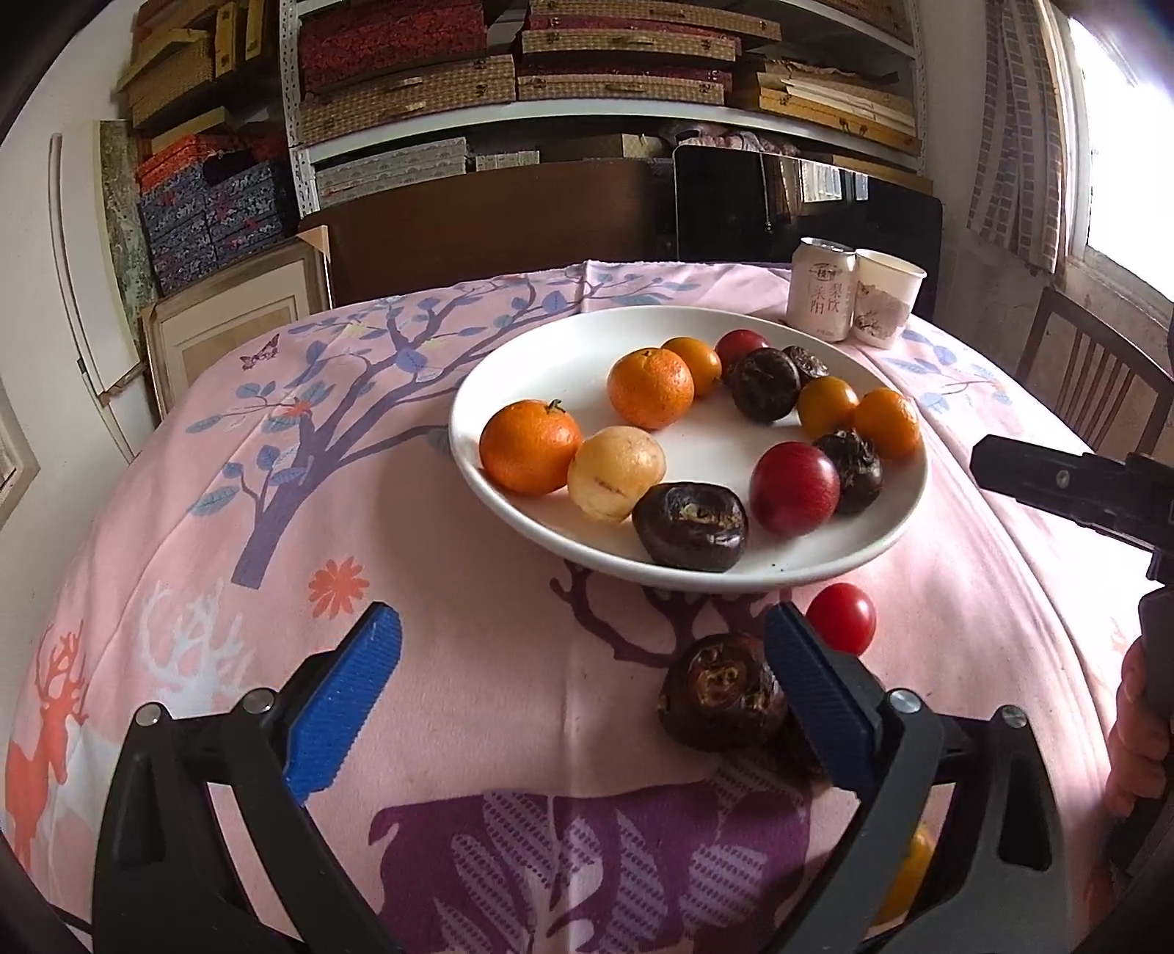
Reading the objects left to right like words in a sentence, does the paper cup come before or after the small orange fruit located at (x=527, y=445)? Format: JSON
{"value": "after"}
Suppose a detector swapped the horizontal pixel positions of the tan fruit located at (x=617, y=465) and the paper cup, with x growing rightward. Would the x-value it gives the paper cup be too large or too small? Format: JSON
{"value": "too small"}
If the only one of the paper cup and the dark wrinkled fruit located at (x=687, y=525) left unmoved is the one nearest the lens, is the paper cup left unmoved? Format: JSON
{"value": "no"}
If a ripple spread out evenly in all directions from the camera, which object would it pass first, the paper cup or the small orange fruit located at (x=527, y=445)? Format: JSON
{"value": "the small orange fruit"}
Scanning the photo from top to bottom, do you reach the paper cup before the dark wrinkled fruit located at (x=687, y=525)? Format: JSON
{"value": "yes"}
